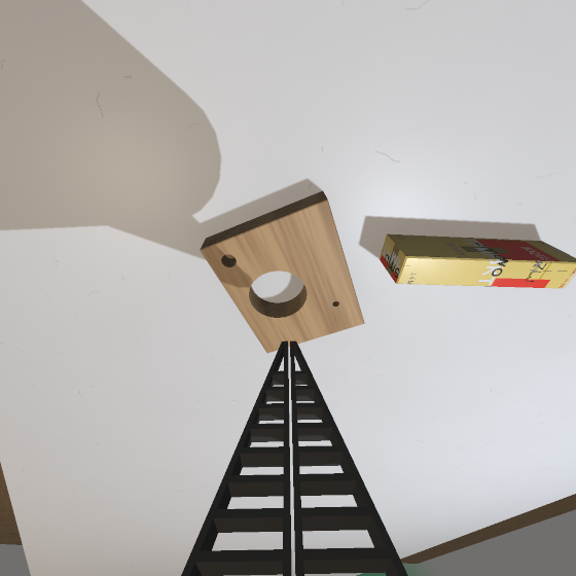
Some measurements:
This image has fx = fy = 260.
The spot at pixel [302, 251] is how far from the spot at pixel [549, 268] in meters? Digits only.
0.145
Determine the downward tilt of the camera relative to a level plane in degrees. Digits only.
55
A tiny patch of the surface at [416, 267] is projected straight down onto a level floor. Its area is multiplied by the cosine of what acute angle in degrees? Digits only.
0
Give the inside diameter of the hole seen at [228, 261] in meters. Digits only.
0.009
